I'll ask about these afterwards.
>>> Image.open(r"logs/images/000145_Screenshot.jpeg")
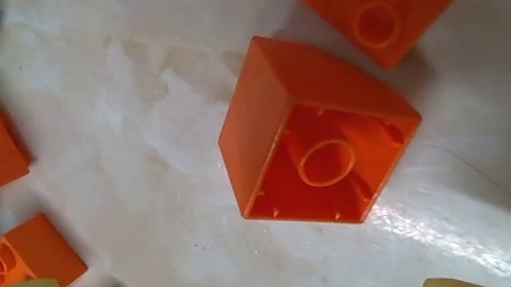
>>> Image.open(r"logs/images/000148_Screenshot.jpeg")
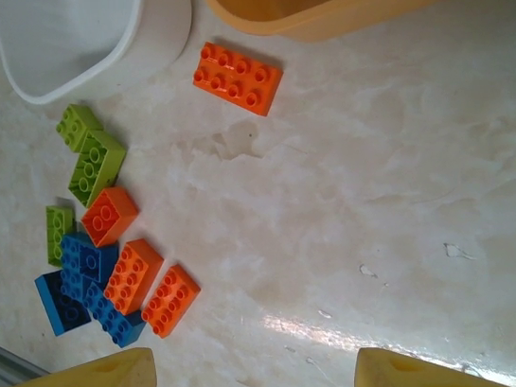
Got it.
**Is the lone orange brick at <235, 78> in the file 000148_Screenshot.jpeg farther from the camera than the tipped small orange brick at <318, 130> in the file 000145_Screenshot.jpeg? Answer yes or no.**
Yes

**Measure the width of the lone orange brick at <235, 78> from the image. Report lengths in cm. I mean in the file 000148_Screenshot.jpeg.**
About 3.2 centimetres

